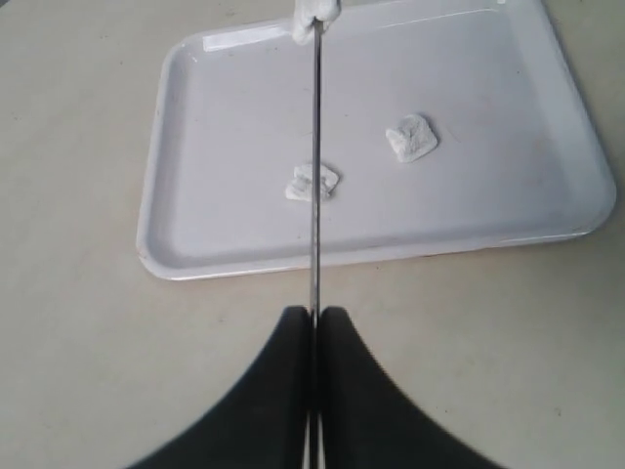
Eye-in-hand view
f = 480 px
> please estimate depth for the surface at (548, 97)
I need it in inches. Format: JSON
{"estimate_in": 11.2}
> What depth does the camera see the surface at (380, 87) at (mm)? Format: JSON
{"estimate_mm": 311}
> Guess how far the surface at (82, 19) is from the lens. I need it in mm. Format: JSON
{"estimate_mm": 405}
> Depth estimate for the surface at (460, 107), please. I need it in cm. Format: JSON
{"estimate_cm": 29.3}
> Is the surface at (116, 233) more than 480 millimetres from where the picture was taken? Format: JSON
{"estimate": false}
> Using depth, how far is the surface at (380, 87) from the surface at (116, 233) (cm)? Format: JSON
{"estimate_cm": 18.9}
